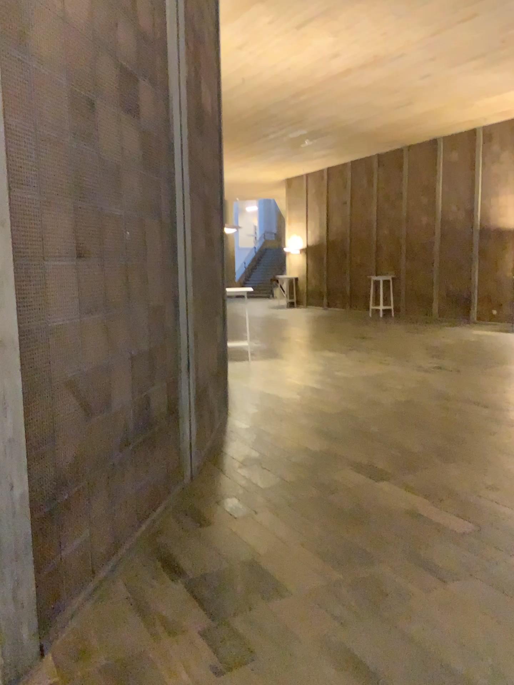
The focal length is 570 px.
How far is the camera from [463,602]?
2.60 m

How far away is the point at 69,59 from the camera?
2412mm

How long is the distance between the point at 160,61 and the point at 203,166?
3.17 ft

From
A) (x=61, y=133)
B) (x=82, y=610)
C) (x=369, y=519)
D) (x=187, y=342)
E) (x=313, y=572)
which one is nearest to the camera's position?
(x=61, y=133)

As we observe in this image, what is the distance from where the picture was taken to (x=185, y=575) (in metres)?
2.86

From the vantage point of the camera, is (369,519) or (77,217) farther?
(369,519)

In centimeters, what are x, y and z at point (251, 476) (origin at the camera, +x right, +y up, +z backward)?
(-3, -105, -421)

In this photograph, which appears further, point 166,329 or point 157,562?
point 166,329

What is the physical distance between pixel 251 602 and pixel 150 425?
1.19m

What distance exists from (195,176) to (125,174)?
1.22 m

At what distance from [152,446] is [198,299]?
1264mm

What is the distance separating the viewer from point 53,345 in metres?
2.33

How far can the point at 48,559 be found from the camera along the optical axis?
234 centimetres

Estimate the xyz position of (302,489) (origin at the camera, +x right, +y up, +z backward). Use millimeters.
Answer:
(324, -1076, -3951)

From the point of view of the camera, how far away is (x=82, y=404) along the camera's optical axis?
2582 millimetres

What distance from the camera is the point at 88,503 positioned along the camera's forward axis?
2666mm

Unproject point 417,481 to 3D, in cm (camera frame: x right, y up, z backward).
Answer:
(115, -105, -405)

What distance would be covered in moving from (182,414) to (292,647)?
1894 mm

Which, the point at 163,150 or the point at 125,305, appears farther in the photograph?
the point at 163,150

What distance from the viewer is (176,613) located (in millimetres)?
2543

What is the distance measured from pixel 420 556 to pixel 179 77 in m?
3.26

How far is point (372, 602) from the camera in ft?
8.52

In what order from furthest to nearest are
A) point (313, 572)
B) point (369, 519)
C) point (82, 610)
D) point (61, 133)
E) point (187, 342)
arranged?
point (187, 342)
point (369, 519)
point (313, 572)
point (82, 610)
point (61, 133)
